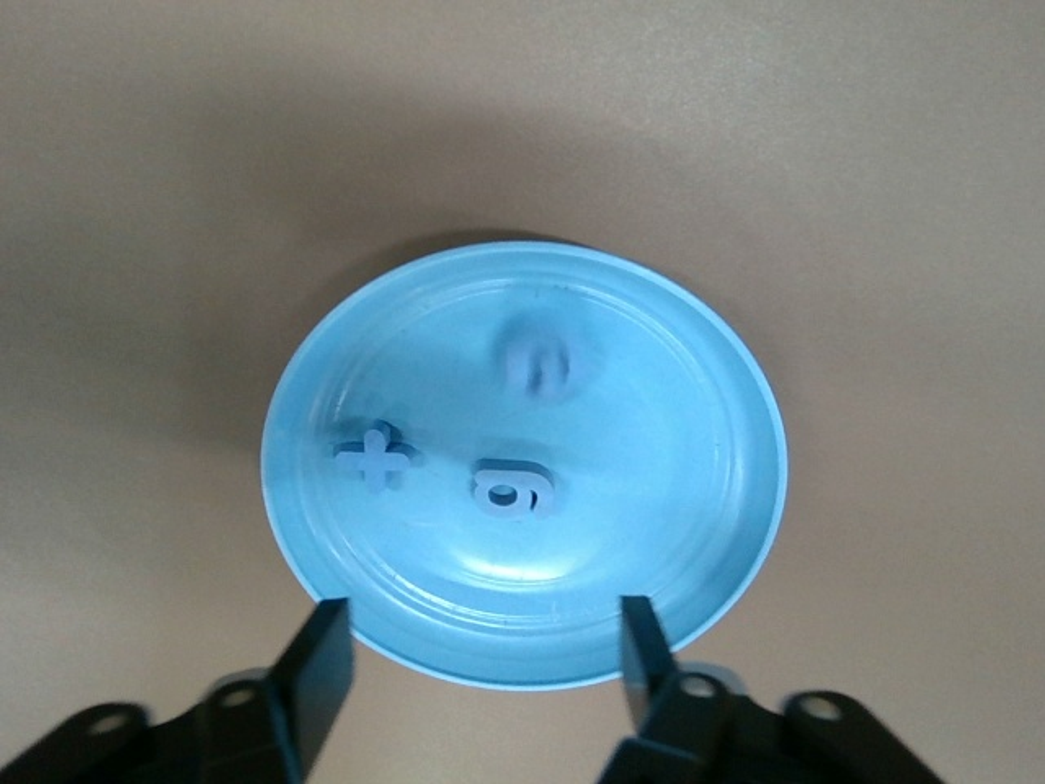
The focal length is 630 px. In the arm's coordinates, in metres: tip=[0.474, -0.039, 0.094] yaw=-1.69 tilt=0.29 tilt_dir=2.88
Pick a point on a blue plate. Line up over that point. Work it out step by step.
Blue plate: pixel (520, 433)
Going straight down, the gripper lands at: (506, 446)
Offset right in the image ≈ 0.005 m
Offset up in the image ≈ 0.005 m
Image right, in the arm's axes = (cos(yaw), sin(yaw)) = (cos(-1.69), sin(-1.69)) = (-0.119, -0.993)
Image up, in the arm's axes = (-sin(yaw), cos(yaw)) = (0.993, -0.119)
Move = offset right × image right + offset up × image up = 0.005 × (-0.119, -0.993) + 0.005 × (0.993, -0.119) = (0.004, -0.006) m
Goal = tip + move = (0.474, -0.039) + (0.004, -0.006) = (0.478, -0.045) m
Length of the move = √(0.004² + (-0.006)²) = 0.007 m
Already lined up (within 0.02 m)? 0.007 < 0.02, so yes
